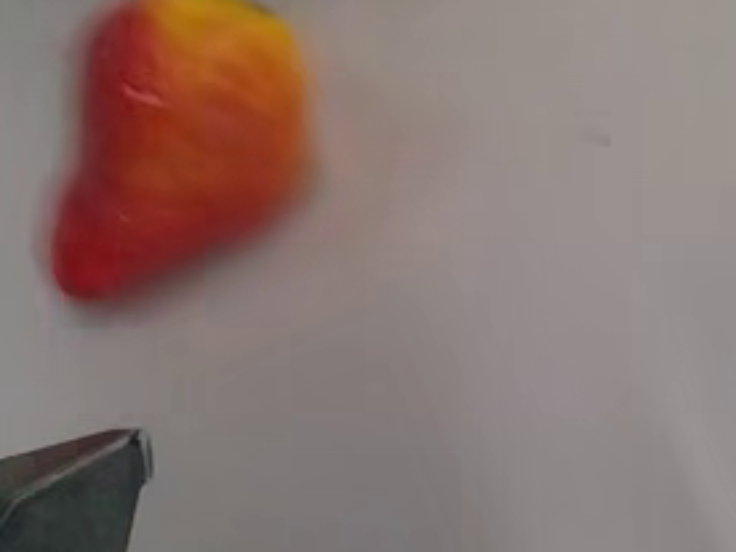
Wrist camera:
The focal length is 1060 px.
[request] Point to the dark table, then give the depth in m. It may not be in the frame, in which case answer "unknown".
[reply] unknown
[request] Find a red-and-yellow fruit. Give the pixel, then the depth in m. It may not be in the frame, in which case answer "unknown".
[reply] [177, 132], 0.202 m
[request] In this picture, how far from the camera is the spot at pixel [388, 478]?
[reply] Along the camera's viewing axis, the spot at pixel [388, 478] is 0.191 m out.
